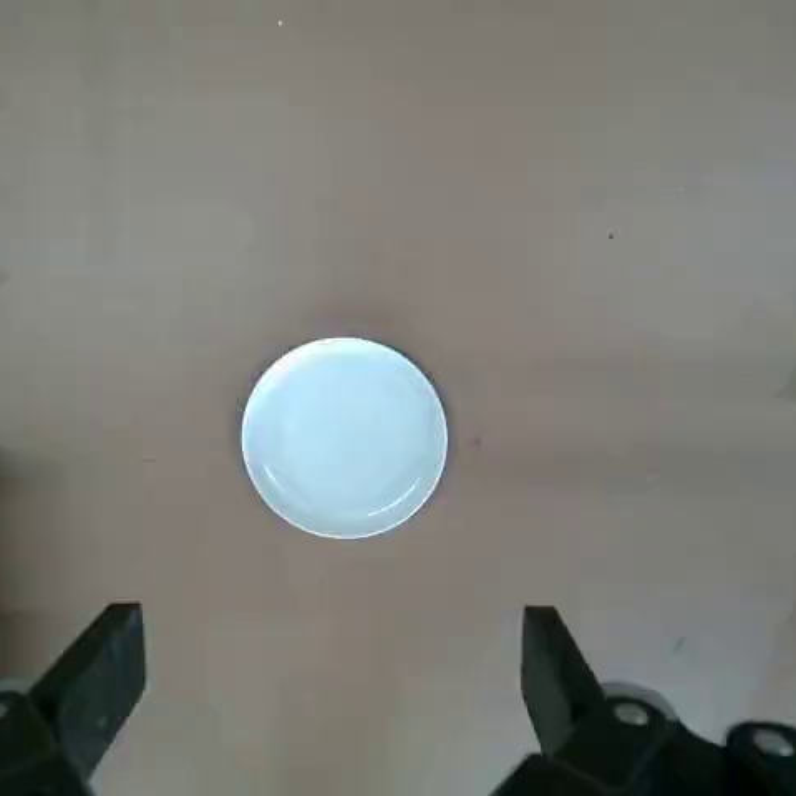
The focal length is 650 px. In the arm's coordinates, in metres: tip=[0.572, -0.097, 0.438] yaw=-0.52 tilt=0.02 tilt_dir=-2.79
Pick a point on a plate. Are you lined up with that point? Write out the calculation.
Plate: pixel (347, 438)
Going straight down, the gripper lands at: (374, 397)
Gap right in the image ≈ -0.025 m
Gap up in the image ≈ -0.039 m
Image right, in the arm's axes = (cos(yaw), sin(yaw)) = (cos(-0.52), sin(-0.52)) = (0.868, -0.497)
Image up, in the arm's axes = (-sin(yaw), cos(yaw)) = (0.497, 0.868)
Move = gap right × image right + gap up × image up = -0.025 × (0.868, -0.497) + (-0.039) × (0.497, 0.868) = (-0.041, -0.021) m
Target = tip + move = (0.572, -0.097) + (-0.041, -0.021) = (0.531, -0.118) m
Distance to move = √((-0.041)² + (-0.021)²) = 0.046 m
Lined up (within 0.02 m)? 0.046 ≥ 0.02, so no
